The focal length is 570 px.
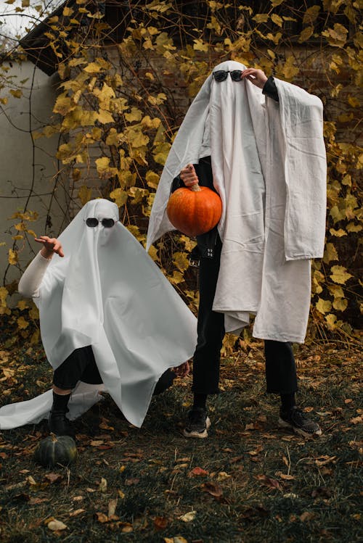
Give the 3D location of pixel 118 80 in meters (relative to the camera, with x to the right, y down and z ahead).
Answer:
(-0.54, -1.64, 4.87)

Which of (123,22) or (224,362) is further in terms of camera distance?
(123,22)

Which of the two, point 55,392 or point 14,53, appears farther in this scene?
point 14,53

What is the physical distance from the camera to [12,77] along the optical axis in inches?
253

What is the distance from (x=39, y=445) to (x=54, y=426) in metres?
0.29

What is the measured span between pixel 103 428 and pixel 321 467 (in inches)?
49.5

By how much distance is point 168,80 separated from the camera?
5.85 meters

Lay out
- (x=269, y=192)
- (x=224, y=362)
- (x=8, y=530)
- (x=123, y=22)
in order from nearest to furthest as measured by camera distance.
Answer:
1. (x=8, y=530)
2. (x=269, y=192)
3. (x=224, y=362)
4. (x=123, y=22)

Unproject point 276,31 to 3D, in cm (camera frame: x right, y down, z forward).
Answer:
(101, -255, 602)

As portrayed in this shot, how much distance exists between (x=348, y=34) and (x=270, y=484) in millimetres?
5194

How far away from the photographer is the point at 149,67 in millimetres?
5785

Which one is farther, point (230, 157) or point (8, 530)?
point (230, 157)

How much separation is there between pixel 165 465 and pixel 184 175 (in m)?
1.42

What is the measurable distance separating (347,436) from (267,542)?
1.10 metres

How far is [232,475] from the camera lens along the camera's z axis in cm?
253

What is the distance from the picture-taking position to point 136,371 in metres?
3.15

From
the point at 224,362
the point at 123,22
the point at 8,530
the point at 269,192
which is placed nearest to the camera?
the point at 8,530

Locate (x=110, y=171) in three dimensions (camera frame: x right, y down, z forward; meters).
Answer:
(-0.60, -0.84, 4.78)

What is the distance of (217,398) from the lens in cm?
370

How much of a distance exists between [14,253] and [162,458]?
10.2 ft

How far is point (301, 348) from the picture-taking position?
5258 millimetres

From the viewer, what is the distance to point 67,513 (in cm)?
218

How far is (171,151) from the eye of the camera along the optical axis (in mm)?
3213
